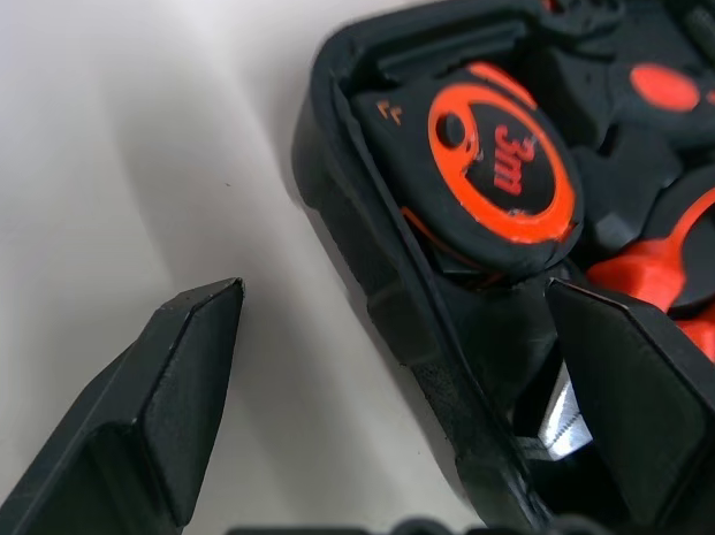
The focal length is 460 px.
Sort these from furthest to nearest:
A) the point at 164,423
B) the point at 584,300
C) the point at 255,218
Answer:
1. the point at 255,218
2. the point at 584,300
3. the point at 164,423

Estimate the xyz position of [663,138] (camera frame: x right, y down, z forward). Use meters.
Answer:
(0.098, -0.041, 0.143)

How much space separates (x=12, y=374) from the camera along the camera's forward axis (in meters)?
0.082

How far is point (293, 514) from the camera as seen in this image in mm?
89

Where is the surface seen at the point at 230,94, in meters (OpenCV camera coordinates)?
(-0.033, -0.045, 0.119)

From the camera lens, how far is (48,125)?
0.101 meters

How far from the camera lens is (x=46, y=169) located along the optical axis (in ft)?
0.320

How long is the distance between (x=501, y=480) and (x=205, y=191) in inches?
3.52

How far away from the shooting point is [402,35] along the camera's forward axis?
108mm

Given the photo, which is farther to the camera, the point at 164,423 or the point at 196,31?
the point at 196,31

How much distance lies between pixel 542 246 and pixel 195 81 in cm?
9.6

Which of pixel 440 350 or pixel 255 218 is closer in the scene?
pixel 440 350

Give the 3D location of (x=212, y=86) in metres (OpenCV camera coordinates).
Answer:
(-0.038, -0.047, 0.118)

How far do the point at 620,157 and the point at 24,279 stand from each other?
0.504 ft

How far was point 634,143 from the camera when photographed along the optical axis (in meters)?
0.138

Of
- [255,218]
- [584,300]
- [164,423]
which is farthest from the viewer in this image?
[255,218]

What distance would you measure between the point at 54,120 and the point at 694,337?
0.165 meters

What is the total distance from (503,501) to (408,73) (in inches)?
3.88

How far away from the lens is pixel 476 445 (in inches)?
3.56

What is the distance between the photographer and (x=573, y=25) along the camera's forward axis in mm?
140

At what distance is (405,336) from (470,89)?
64 mm

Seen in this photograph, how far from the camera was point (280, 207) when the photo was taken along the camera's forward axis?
0.113 meters
